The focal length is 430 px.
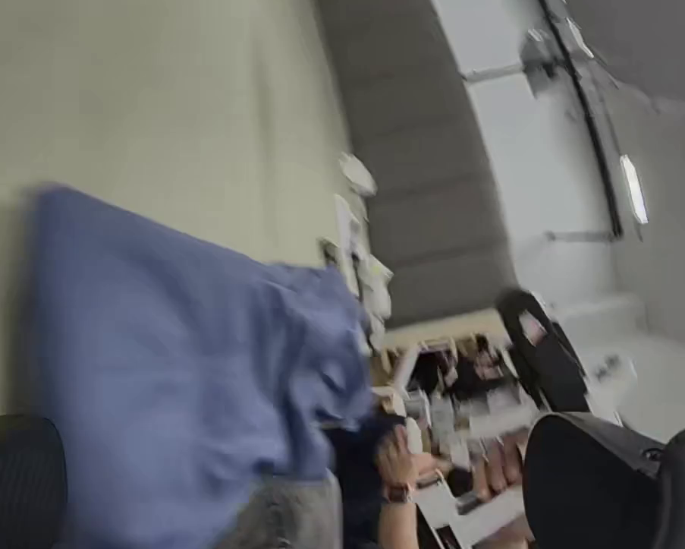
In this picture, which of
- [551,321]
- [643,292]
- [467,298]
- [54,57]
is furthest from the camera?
[643,292]

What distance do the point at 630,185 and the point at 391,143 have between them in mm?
6476

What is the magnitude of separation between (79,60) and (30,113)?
48 mm

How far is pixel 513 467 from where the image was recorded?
37.4 centimetres

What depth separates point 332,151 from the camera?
2.800 ft

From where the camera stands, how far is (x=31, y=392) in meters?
0.114

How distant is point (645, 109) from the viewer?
527.0cm

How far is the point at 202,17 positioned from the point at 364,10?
0.951 meters

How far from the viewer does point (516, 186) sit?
634.0cm

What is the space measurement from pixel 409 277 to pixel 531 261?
6.113m

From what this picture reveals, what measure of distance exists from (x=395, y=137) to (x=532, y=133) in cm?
619.2

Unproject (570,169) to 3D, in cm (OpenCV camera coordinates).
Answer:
(363.1, -152.9, 611.3)

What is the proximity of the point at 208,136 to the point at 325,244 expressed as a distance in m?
0.336

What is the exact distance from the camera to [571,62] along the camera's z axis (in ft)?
18.954

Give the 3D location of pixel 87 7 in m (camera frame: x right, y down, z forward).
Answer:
(-0.128, -0.132, 0.162)

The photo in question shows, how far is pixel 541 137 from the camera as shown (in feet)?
20.308

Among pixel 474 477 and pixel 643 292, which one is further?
pixel 643 292

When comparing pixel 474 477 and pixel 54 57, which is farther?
pixel 474 477

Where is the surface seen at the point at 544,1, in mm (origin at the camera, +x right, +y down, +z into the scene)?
(3540, -4385, 5768)

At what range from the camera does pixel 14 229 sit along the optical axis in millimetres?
118

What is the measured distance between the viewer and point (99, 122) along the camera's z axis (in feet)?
0.558

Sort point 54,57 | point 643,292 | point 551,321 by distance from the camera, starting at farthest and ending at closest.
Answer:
point 643,292 → point 551,321 → point 54,57

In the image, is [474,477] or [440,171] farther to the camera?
[440,171]
